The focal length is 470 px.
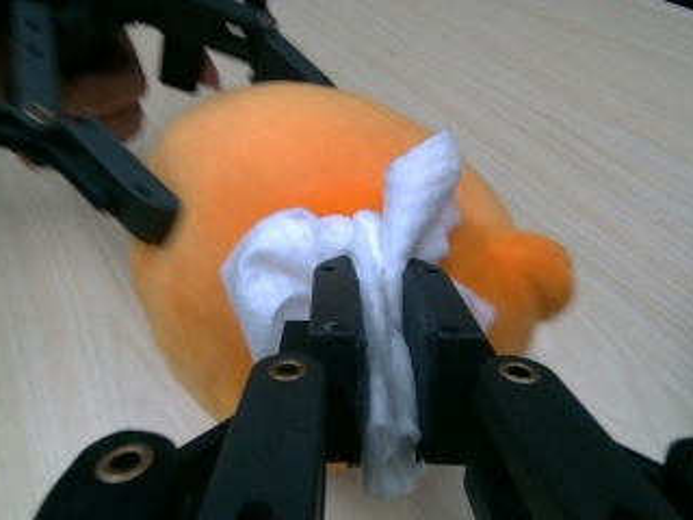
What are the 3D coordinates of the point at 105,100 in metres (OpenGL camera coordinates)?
(-0.096, 0.063, -0.183)

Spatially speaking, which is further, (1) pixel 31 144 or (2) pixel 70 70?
(2) pixel 70 70

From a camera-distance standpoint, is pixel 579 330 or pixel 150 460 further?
pixel 579 330

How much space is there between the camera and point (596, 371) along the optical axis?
0.21 metres

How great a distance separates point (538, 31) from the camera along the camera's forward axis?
0.41 metres

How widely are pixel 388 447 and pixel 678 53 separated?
0.44 m

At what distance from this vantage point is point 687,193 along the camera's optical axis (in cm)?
27.7

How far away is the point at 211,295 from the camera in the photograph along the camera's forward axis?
10.7 cm

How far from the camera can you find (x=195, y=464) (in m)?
0.06

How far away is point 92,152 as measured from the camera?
129 mm

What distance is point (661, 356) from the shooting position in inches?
8.32

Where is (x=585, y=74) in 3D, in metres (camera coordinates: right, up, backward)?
(0.181, 0.141, -0.362)

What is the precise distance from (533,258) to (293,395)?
7.6cm

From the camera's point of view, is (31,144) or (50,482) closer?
(31,144)

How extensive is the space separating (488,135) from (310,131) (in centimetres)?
22.3

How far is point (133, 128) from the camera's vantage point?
20.4 centimetres

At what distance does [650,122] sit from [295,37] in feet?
0.93

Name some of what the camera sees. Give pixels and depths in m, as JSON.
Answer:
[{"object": "crumpled white wipe", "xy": [390, 250], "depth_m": 0.097}]
